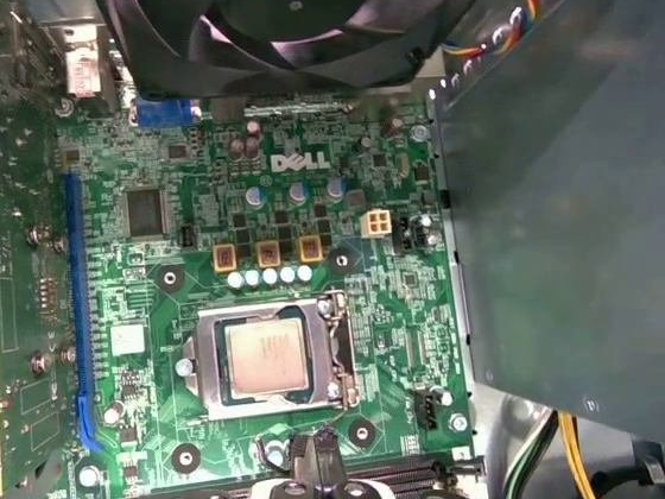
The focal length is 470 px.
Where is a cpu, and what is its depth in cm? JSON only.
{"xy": [265, 359], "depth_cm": 19.7}
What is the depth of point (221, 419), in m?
0.198
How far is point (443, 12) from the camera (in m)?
0.132
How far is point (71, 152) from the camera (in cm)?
20.3
